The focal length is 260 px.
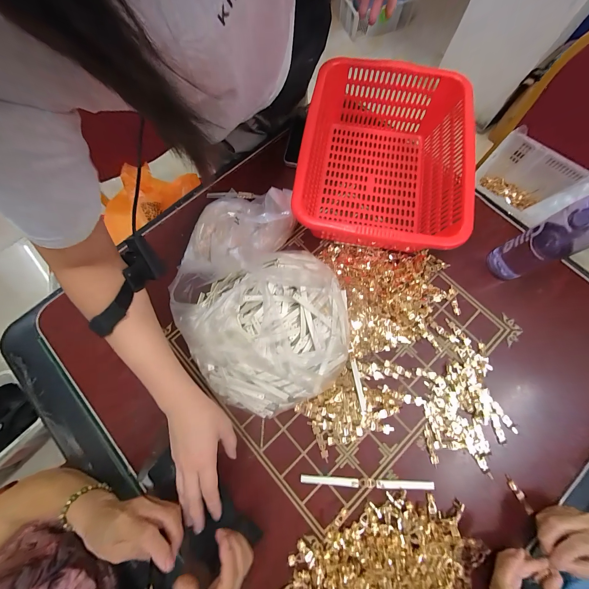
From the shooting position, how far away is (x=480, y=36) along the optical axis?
1286mm

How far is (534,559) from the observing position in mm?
366

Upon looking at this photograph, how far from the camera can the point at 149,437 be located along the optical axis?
448mm

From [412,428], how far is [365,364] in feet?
0.440

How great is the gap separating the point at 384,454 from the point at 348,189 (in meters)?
0.532

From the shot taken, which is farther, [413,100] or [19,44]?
[413,100]

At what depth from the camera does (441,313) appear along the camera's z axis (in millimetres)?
505

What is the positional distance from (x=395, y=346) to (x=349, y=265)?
177 mm

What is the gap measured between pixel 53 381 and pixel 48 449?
1.115 metres

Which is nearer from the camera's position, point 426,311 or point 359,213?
point 426,311

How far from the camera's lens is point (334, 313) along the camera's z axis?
43.0 cm

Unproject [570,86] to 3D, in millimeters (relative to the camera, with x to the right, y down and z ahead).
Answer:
(899, -679, 833)

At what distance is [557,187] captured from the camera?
2.609 ft

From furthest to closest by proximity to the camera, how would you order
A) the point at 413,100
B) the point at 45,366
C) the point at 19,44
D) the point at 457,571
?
1. the point at 413,100
2. the point at 45,366
3. the point at 457,571
4. the point at 19,44

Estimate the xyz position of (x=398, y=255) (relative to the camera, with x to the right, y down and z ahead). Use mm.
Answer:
(219, -82, 539)

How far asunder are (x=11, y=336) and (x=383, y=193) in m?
0.827

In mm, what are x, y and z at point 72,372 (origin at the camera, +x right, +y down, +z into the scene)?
(-419, 146, 482)

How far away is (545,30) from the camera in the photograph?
112.7cm

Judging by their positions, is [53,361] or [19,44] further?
[53,361]

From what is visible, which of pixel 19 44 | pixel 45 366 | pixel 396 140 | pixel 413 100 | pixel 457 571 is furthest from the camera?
pixel 396 140

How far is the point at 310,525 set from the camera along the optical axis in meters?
0.417

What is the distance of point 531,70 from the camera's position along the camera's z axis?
1.250 metres

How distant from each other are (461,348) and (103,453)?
67.8 cm
